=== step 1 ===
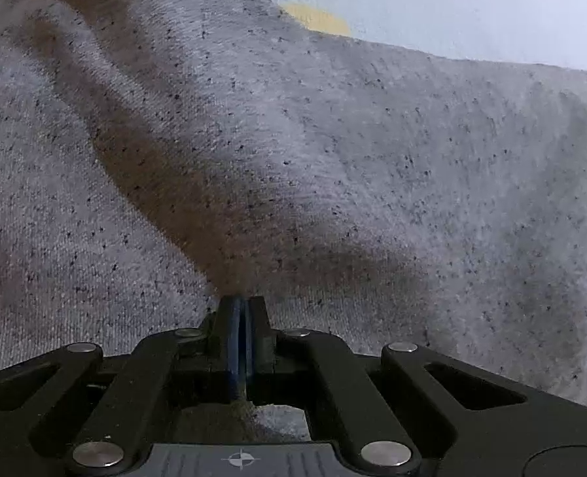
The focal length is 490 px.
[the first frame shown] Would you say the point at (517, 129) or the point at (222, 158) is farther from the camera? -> point at (517, 129)
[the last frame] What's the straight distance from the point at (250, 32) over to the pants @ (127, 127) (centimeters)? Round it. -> 7
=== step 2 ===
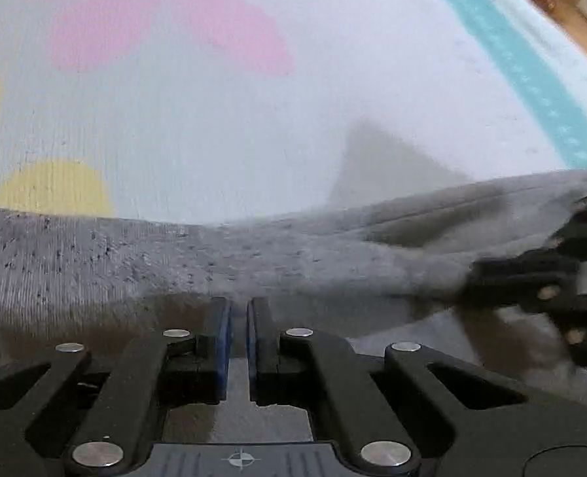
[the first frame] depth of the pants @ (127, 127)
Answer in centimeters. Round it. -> 15
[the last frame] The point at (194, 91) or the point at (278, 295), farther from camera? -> point at (194, 91)
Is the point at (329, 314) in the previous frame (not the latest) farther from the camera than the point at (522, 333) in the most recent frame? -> No
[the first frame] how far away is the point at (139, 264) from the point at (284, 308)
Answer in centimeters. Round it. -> 5
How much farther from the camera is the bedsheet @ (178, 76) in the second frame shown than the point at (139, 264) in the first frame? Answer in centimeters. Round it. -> 12
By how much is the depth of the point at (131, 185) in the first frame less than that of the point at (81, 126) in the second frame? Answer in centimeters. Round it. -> 7
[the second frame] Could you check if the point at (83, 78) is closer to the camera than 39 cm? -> Yes
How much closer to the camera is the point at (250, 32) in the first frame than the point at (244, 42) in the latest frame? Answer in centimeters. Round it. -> 12
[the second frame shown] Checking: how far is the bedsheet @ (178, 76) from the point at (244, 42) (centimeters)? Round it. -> 7
